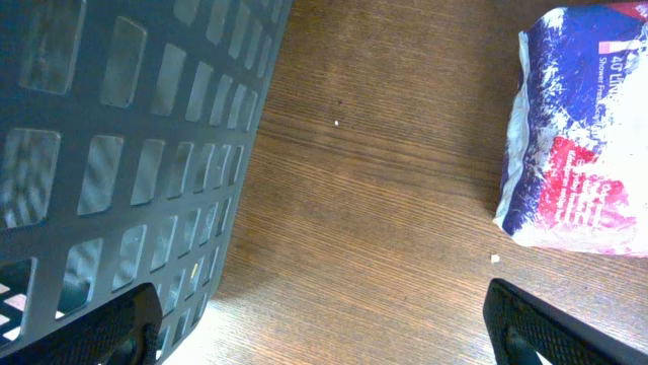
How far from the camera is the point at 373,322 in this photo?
25.9 cm

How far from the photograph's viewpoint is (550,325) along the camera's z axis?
0.07 meters

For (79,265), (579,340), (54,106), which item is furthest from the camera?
(79,265)

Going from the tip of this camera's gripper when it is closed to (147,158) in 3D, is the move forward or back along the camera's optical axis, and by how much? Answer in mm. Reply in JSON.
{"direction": "forward", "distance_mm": 35}

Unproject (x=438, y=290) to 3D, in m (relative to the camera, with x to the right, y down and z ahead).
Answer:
(0.085, 0.081, 0.247)

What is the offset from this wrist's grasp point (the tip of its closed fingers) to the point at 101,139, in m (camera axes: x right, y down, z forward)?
(-0.072, -0.048, 0.012)

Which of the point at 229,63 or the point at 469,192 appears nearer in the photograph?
the point at 229,63

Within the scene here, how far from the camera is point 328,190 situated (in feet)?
0.86

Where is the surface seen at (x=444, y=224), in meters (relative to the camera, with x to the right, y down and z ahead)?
(0.089, 0.031, 0.244)

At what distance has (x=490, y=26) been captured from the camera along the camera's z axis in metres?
0.23

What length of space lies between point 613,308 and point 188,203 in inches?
11.14

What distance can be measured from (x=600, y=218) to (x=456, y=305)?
11.5 cm

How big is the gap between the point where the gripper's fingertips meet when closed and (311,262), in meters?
0.18

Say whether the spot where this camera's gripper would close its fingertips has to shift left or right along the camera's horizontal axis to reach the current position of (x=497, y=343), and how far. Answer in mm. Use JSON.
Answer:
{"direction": "right", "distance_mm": 48}

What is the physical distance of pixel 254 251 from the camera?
0.28 meters

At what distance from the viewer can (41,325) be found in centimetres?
10.1

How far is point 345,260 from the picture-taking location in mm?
262

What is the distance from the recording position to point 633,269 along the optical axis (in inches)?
8.60

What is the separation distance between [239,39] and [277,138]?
0.10m

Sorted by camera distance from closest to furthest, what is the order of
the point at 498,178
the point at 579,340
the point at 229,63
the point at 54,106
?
the point at 579,340
the point at 54,106
the point at 229,63
the point at 498,178

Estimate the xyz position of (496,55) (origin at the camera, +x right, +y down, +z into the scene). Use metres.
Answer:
(0.122, -0.091, 0.232)

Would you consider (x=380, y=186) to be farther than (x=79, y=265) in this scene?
Yes

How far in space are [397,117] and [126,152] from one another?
0.19 m

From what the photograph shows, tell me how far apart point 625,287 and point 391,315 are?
0.521 ft

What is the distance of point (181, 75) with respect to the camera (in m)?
0.14

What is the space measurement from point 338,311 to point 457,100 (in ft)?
0.61
